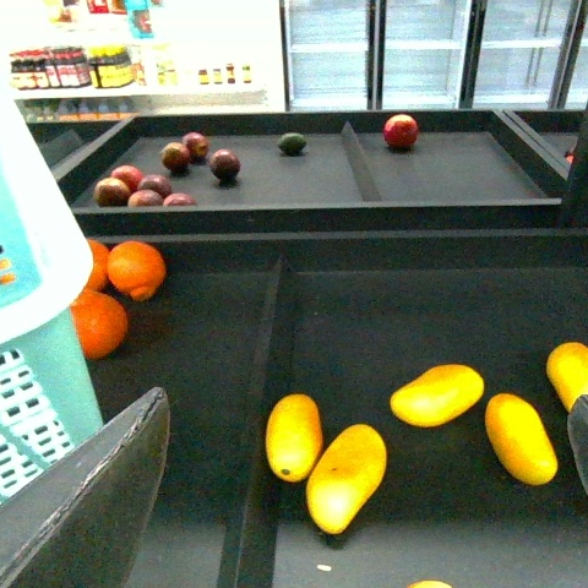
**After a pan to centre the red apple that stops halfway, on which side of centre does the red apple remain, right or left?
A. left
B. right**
B

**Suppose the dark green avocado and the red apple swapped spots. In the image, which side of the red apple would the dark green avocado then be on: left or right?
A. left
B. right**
B

